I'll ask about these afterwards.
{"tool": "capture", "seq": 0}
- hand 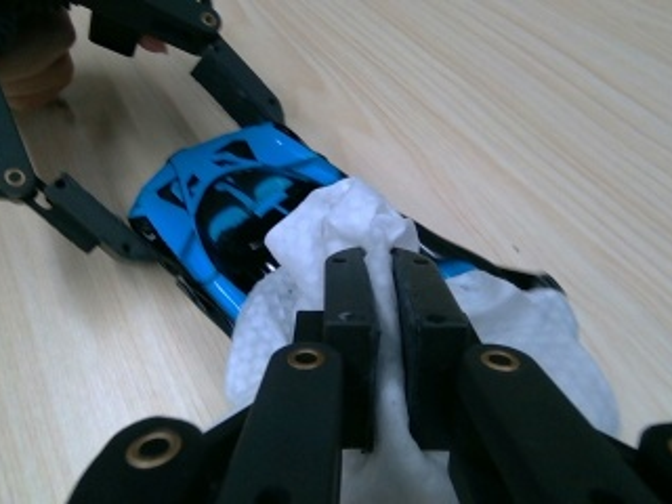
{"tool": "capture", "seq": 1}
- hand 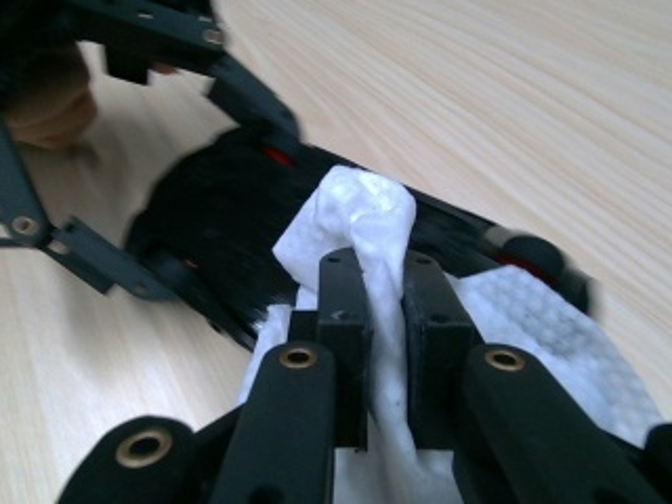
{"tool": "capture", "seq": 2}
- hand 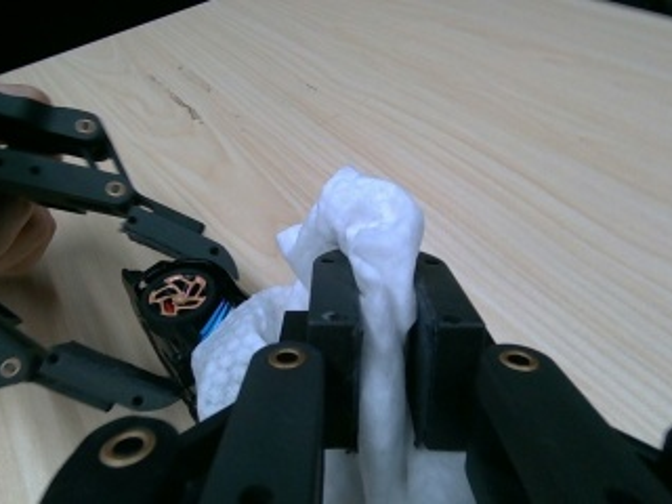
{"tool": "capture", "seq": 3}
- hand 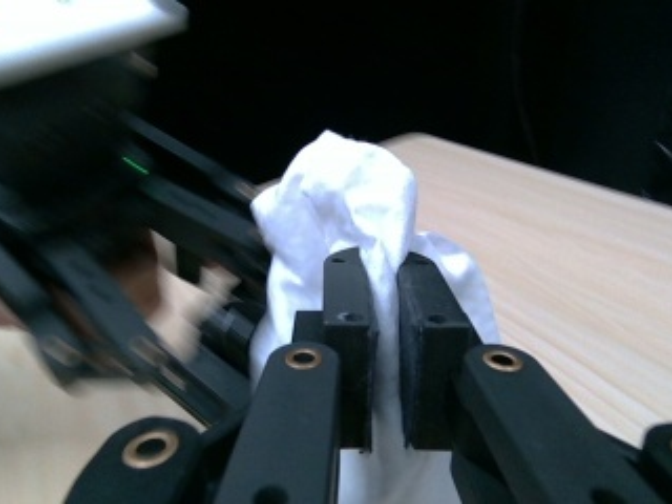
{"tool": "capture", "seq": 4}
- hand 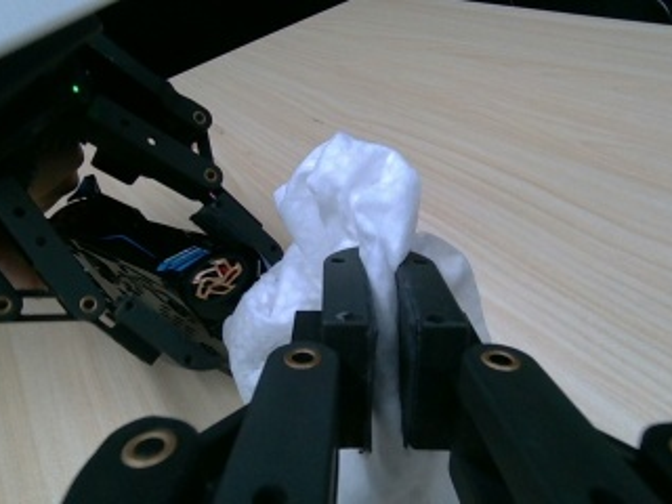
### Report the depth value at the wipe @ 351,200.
About 0.112 meters.

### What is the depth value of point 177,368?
About 0.202 meters.

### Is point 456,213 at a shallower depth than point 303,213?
No.

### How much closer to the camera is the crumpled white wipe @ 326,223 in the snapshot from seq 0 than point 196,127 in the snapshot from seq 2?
0.224 meters.

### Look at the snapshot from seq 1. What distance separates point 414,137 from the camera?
About 0.212 meters.

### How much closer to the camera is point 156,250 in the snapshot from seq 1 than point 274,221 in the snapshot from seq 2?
0.093 meters.

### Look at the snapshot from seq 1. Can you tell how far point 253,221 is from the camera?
About 0.149 meters.

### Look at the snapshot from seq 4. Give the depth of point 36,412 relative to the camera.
About 0.198 meters.

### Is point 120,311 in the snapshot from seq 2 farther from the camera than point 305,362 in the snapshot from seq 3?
Yes.

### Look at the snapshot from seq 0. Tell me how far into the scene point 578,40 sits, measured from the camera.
About 0.232 meters.

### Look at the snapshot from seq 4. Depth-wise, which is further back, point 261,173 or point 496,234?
Point 261,173.

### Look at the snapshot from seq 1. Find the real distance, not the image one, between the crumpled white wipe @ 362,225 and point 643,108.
About 0.196 meters.

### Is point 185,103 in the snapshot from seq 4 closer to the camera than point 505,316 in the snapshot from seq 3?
Yes.

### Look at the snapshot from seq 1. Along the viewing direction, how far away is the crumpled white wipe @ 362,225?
About 0.088 meters.

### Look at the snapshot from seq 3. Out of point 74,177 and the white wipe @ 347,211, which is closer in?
The white wipe @ 347,211.

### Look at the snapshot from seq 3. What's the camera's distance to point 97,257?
About 0.151 meters.

